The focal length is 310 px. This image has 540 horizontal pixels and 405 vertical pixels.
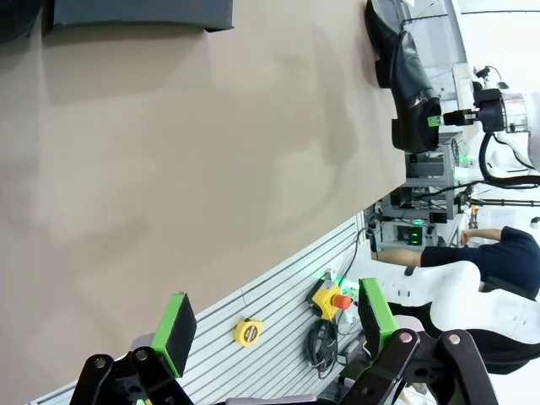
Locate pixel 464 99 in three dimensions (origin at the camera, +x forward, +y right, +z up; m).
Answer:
(1.890, 1.460, 0.817)

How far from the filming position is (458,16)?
8.745 feet

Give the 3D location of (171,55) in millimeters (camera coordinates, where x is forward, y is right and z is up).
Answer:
(340, -124, 191)

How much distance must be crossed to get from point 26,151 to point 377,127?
743 mm

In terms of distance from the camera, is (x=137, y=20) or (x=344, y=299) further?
(x=344, y=299)

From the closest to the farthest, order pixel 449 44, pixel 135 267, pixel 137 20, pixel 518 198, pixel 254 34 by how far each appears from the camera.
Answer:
pixel 137 20 < pixel 135 267 < pixel 254 34 < pixel 518 198 < pixel 449 44

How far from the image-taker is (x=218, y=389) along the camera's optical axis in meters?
0.594

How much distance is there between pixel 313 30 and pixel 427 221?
7.982 feet

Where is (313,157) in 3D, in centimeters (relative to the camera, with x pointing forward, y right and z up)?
(55.3, 7.8, 9.2)

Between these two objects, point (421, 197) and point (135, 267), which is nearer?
point (135, 267)

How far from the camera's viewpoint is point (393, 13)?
79.8 centimetres

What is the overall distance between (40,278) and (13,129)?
0.504 ft

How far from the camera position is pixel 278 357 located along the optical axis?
2.387 ft

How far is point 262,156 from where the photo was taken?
18.17 inches

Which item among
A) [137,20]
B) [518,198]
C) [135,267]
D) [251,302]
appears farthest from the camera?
[518,198]

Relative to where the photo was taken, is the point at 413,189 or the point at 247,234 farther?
the point at 413,189

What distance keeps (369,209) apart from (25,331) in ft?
9.003

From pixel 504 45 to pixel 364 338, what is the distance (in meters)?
3.583

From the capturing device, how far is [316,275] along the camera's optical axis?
0.819 m

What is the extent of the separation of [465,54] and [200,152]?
383.0cm

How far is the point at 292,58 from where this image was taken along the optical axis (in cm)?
49.9

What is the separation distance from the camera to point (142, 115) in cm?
32.3

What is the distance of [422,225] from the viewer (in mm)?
2610
